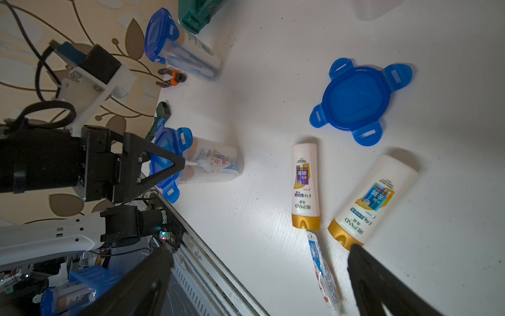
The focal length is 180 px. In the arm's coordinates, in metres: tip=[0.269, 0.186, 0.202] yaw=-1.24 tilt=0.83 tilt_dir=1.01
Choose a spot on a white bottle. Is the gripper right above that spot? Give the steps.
White bottle: at (390, 178)
Where the gripper would land: (335, 211)
Gap right in the image: about 0.066 m
Gap up in the image: about 0.042 m
Image right, in the arm's axes = (cos(yaw), sin(yaw)) = (cos(-1.24), sin(-1.24)) = (0.325, -0.946)
Image up, in the arm's axes = (-sin(yaw), cos(yaw)) = (0.946, 0.325)
Move = gap right * image right + gap up * image up = 0.066 * (0.325, -0.946) + 0.042 * (0.946, 0.325) = (0.061, -0.049) m
New position = tip + move = (0.269, 0.186) + (0.061, -0.049) = (0.330, 0.137) m
Length of the move = sqrt(0.061^2 + (-0.049)^2) = 0.078 m
Lined up (within 0.02 m)? 0.078 >= 0.02, so no
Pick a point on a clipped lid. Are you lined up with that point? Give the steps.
Clipped lid: at (162, 29)
Where the gripper would land: (335, 211)
Gap right in the image: about -0.247 m
Gap up in the image: about 0.292 m
Image right, in the arm's axes = (cos(yaw), sin(yaw)) = (cos(-1.24), sin(-1.24)) = (0.325, -0.946)
Image up, in the arm's axes = (-sin(yaw), cos(yaw)) = (0.946, 0.325)
Move = gap right * image right + gap up * image up = -0.247 * (0.325, -0.946) + 0.292 * (0.946, 0.325) = (0.196, 0.329) m
New position = tip + move = (0.269, 0.186) + (0.196, 0.329) = (0.465, 0.515) m
Length of the move = sqrt(0.196^2 + 0.329^2) = 0.383 m
Lined up (within 0.02 m)? 0.383 >= 0.02, so no
